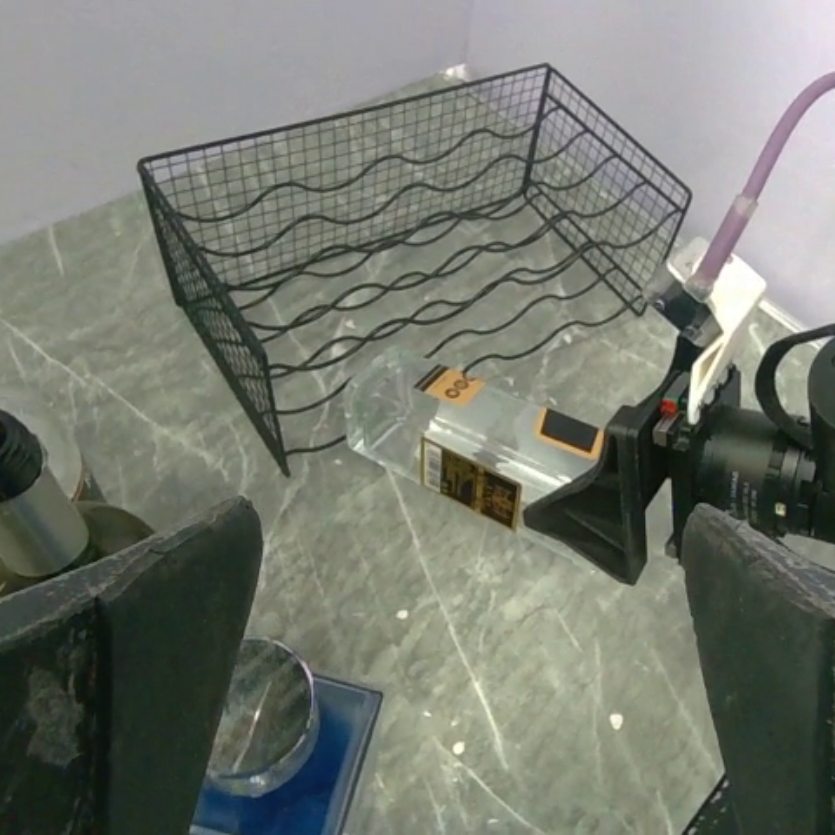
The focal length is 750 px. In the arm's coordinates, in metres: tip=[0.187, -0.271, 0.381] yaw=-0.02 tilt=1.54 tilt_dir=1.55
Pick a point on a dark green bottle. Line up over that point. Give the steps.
Dark green bottle: at (11, 505)
Going straight down, the gripper lands at: (377, 826)
Offset right in the image ≈ -0.135 m
Offset up in the image ≈ 0.044 m
Image right, in the arm's axes = (cos(yaw), sin(yaw)) = (cos(-0.02), sin(-0.02)) = (1.000, -0.020)
Image up, in the arm's axes = (-sin(yaw), cos(yaw)) = (0.020, 1.000)
Move = offset right × image right + offset up × image up = -0.135 × (1.000, -0.020) + 0.044 × (0.020, 1.000) = (-0.134, 0.047) m
New position = tip + move = (0.187, -0.271) + (-0.134, 0.047) = (0.053, -0.224) m
Length of the move = √((-0.134)² + 0.047²) = 0.142 m
Lined up before moving (within 0.02 m)? 0.142 ≥ 0.02, so no
